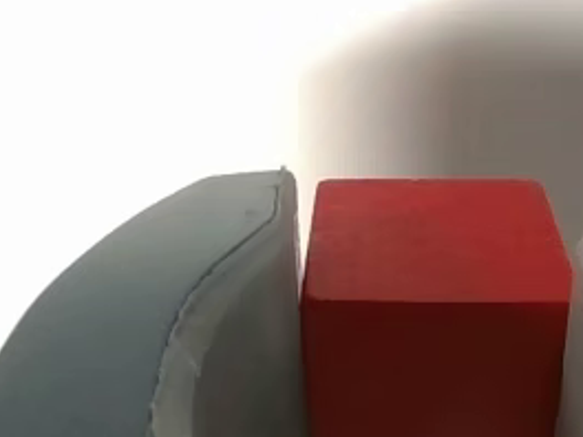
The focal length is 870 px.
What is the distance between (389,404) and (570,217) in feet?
0.423

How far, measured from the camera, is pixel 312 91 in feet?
0.712

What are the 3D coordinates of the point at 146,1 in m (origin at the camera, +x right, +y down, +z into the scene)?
(-0.035, -0.052, 0.211)

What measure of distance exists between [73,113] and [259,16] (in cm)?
5.7

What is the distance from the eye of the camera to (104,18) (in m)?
0.214

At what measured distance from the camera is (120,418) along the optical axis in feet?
0.252

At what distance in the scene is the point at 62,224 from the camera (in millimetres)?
248

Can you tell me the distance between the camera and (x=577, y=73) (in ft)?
0.676

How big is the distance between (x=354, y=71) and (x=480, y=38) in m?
0.031

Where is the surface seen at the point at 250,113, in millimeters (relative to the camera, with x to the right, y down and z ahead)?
(-10, -27, 222)

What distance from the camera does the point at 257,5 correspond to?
0.208 metres

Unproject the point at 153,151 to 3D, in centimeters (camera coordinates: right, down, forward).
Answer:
(-3.7, -1.8, 23.1)

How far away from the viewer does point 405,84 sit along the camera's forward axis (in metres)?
0.213

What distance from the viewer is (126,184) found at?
9.36 inches

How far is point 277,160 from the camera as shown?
0.749 ft

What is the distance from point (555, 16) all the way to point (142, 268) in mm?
140
